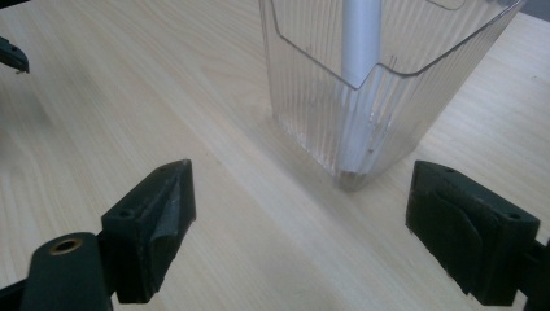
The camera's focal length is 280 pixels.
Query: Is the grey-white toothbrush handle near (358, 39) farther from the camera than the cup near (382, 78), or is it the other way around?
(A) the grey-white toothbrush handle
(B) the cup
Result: A
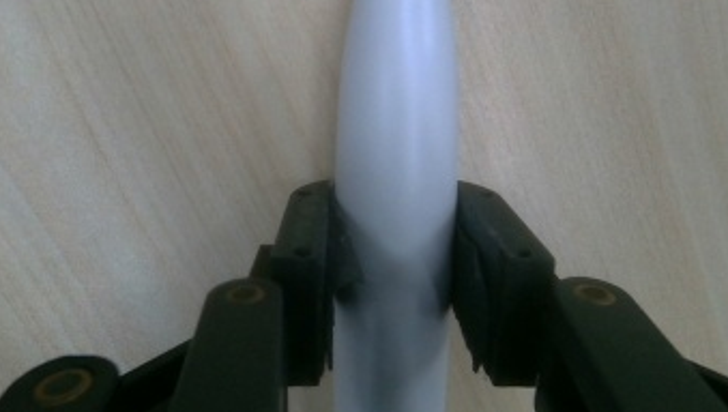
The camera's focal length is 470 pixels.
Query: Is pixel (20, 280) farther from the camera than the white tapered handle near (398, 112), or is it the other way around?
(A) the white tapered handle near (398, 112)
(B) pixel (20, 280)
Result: B
